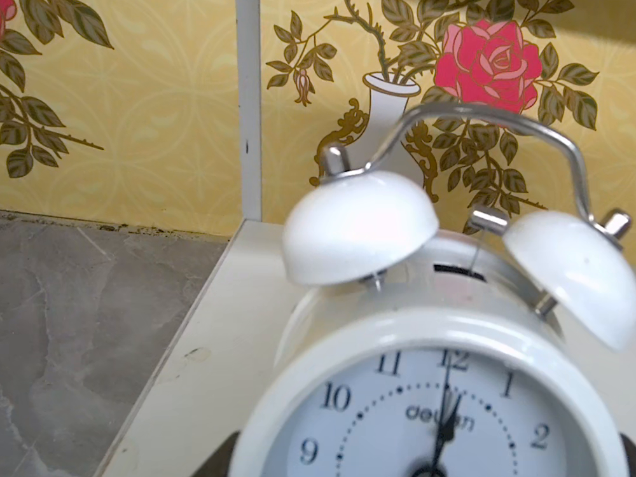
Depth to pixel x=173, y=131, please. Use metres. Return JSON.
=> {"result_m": 0.544}
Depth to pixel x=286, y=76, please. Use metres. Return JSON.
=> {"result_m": 0.493}
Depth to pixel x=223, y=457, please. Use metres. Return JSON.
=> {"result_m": 0.091}
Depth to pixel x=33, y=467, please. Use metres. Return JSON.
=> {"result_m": 0.342}
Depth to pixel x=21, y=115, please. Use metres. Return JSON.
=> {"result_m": 0.561}
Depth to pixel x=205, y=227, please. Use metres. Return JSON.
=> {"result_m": 0.603}
